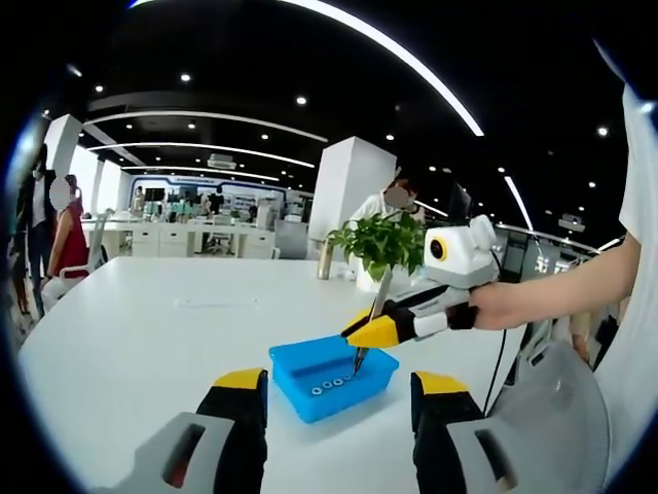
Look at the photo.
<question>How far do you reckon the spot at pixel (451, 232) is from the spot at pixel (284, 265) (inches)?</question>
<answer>Around 37.7 inches.</answer>
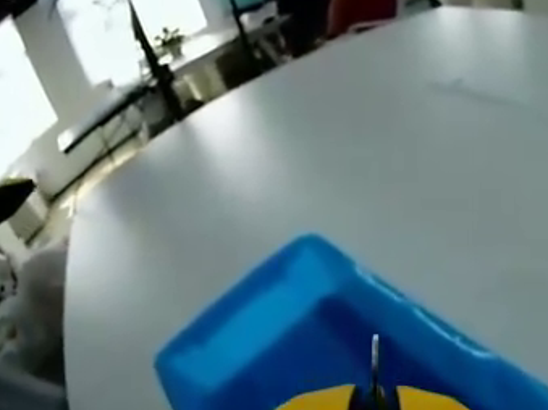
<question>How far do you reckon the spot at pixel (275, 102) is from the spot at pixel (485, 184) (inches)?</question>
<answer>Around 16.3 inches.</answer>
